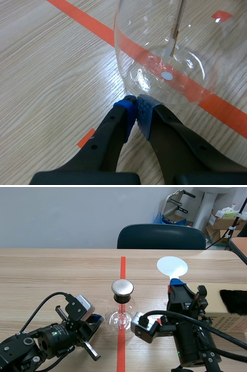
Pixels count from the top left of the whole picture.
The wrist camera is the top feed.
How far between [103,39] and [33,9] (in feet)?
0.498

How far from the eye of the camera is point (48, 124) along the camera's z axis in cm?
14.9

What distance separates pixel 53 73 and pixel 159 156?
5.87 inches

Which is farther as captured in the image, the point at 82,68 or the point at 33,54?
the point at 33,54

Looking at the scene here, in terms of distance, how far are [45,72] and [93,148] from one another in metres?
0.149

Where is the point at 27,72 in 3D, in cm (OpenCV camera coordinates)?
(-11.8, -2.9, 18.4)

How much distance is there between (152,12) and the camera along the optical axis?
204mm

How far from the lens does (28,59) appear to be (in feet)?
0.638

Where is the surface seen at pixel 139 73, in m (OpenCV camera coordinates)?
(0.016, -0.024, 0.161)

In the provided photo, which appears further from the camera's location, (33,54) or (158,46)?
(33,54)

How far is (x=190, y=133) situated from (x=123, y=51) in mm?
130

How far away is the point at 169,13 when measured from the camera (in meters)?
0.201

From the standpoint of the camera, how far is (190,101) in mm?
141

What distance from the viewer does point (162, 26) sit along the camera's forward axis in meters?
0.190

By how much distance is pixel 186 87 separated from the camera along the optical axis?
148mm

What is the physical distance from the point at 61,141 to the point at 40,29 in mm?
175

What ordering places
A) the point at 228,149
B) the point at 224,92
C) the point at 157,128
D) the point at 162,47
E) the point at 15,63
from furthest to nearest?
the point at 15,63 > the point at 162,47 > the point at 224,92 > the point at 228,149 > the point at 157,128

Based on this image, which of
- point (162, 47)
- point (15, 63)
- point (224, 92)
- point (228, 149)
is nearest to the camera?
point (228, 149)

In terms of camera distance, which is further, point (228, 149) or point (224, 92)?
point (224, 92)

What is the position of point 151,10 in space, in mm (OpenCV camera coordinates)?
(36, -118, 207)

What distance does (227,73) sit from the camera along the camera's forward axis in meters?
0.151

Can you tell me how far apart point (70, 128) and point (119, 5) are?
7.45 inches

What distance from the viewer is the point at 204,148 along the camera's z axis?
2.61 inches
